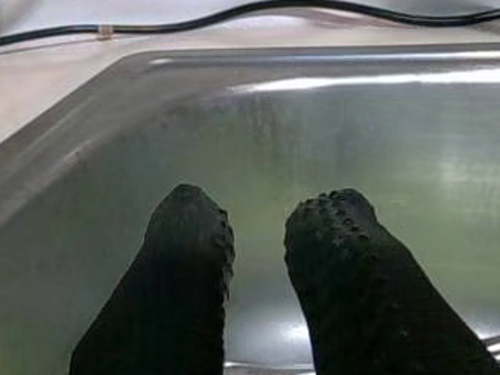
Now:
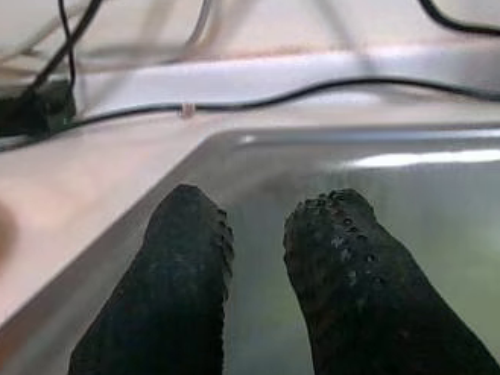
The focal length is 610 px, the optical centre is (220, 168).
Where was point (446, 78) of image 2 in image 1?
[372, 1]
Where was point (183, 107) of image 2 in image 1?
[100, 28]
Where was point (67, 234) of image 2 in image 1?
out of view
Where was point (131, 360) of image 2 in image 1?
on the gripper
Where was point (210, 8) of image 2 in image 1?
out of view
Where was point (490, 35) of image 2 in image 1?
out of view
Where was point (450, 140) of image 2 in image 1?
[368, 62]
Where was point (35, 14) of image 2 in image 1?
out of view
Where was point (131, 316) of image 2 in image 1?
on the gripper
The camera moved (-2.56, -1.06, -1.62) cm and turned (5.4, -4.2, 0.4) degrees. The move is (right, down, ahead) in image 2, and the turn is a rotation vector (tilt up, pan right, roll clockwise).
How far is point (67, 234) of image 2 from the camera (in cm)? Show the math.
In image 1: out of view, so can't triangulate
Depth by eye: about 29.3 cm
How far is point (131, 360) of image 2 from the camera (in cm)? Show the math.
In image 1: it moves with the camera, so can't triangulate
Depth by eye: about 6.4 cm
